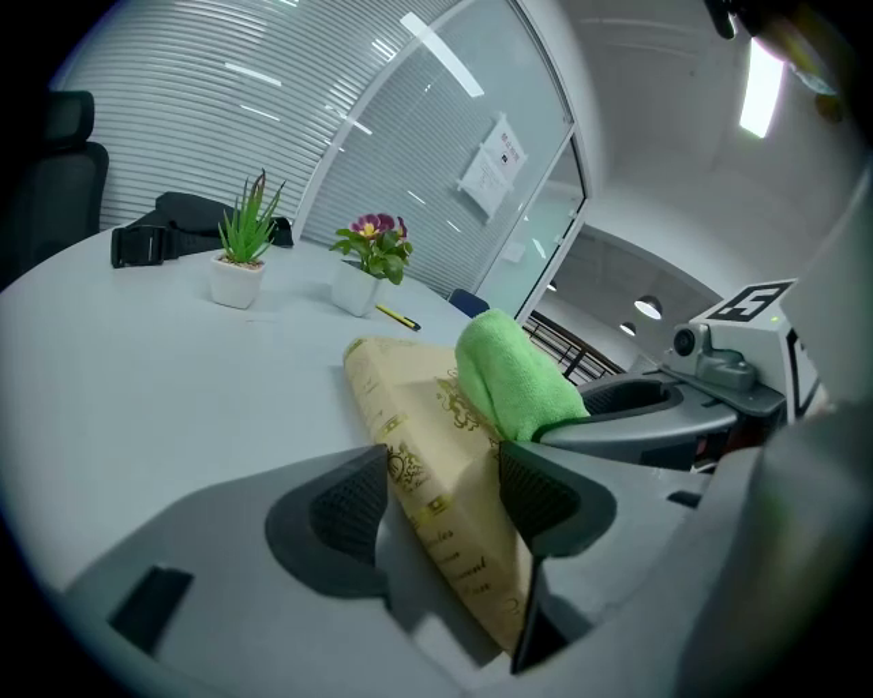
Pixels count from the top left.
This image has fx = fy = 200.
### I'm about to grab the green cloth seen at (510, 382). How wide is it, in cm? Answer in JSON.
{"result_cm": 4.7}

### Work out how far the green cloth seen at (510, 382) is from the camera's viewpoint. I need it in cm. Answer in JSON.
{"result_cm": 9.8}

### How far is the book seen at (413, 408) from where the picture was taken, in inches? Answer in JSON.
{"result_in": 4.5}

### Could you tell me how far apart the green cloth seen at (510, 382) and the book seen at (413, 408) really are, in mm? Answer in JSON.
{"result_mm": 56}

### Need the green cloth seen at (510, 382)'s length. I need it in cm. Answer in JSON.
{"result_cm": 6.6}

